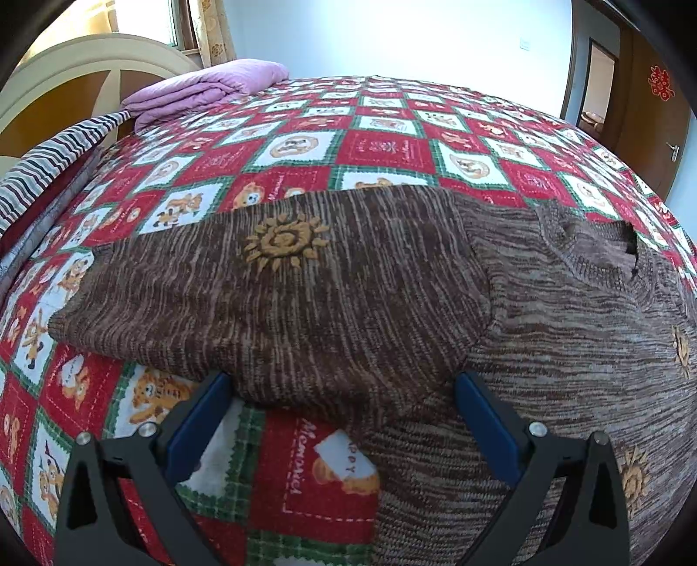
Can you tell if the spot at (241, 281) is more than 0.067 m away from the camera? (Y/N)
Y.
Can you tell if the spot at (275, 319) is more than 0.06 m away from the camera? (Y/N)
Y.
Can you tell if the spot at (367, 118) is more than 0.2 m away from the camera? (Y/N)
Y.
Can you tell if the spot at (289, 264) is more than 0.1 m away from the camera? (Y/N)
Y.
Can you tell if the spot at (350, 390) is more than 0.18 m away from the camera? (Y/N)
N.
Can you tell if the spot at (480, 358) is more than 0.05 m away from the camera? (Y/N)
Y.
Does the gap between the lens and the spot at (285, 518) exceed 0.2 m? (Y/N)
N.
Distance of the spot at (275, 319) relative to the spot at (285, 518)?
0.090 m.
